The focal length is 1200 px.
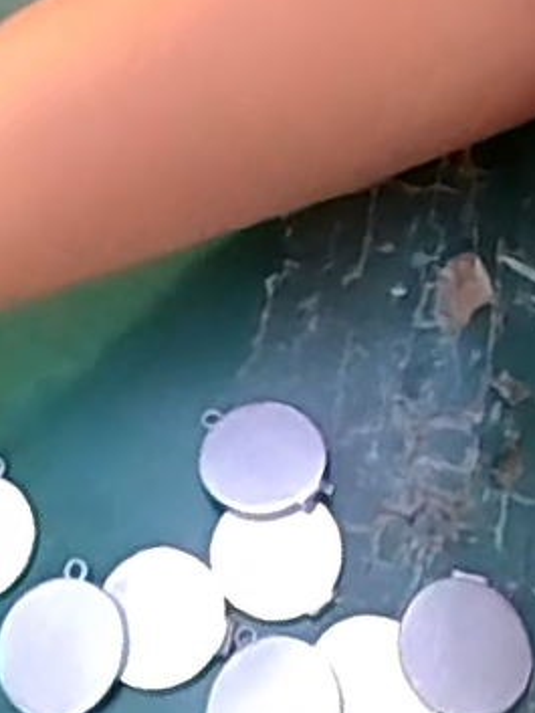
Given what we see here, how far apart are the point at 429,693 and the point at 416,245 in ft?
0.36

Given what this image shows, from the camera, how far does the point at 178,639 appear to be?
274 mm

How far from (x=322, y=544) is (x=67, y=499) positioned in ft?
0.20

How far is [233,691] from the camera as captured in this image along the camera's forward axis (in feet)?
0.88

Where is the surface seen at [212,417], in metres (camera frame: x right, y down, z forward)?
(-0.013, 0.014, 0.295)

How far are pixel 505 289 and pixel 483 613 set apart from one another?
0.08m

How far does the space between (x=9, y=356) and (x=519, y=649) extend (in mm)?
143

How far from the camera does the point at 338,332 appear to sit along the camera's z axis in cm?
30.5

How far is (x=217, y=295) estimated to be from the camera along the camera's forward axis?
31.2 centimetres

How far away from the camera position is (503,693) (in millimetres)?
265

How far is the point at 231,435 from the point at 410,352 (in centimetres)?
4.9

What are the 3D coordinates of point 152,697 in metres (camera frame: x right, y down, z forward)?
(-0.025, 0.073, 0.272)

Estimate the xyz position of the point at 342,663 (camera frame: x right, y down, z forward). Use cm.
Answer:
(1.6, 6.6, 27.0)

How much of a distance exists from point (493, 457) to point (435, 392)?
2.1 centimetres

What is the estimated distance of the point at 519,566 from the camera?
0.28 meters

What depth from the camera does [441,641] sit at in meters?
0.27

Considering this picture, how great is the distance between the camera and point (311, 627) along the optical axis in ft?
0.90

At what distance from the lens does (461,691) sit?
0.867 feet
